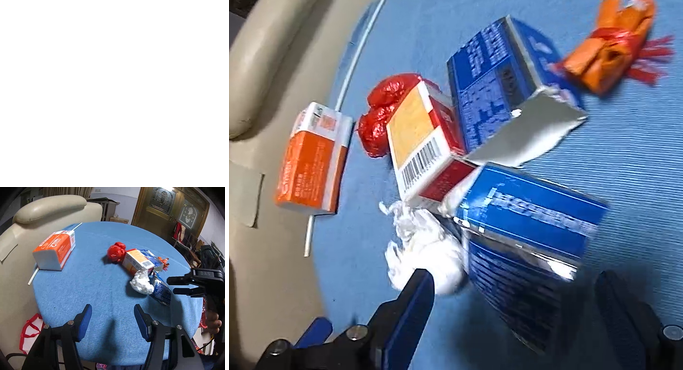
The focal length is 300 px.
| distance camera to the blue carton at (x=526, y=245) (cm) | 13.1 |
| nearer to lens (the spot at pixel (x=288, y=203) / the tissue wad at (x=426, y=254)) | tissue wad at (x=426, y=254) |
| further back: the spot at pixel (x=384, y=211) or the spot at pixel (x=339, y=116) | spot at pixel (x=339, y=116) |
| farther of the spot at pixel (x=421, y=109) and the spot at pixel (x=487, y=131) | spot at pixel (x=421, y=109) |
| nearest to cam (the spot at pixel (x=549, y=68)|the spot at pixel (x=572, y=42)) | spot at pixel (x=549, y=68) |
